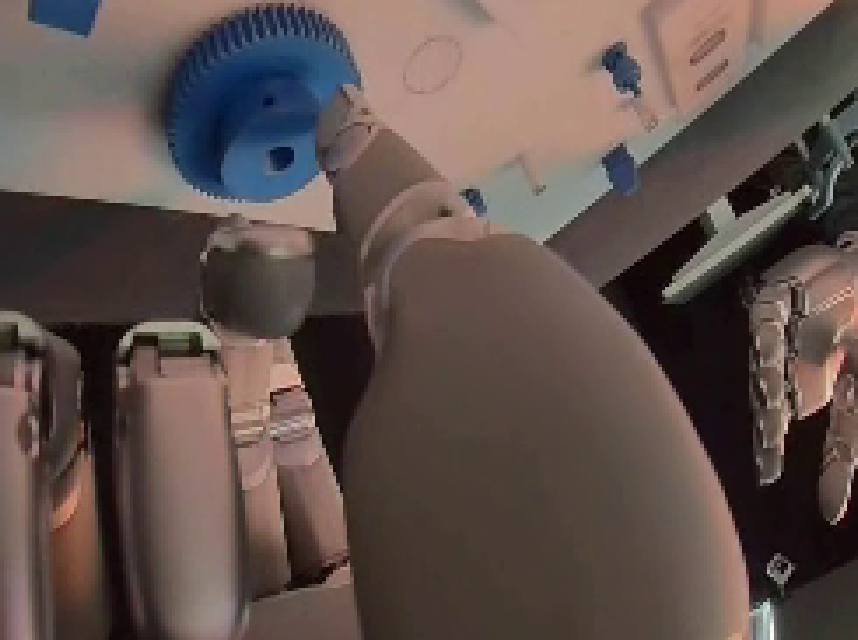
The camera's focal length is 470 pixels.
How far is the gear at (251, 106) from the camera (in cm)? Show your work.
Actual span ≈ 5.2 cm
Opposite edges: (211, 195), (297, 8)
Apparent span = sqrt((297 - 211)^2 + (195 - 8)^2) = 206 px
Distance from the camera = focal length * actual span / apparent span = 470 * 5.2 / 206 = 11.9 cm
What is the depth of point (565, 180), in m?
0.286
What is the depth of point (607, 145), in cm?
26.7
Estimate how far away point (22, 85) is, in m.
0.096
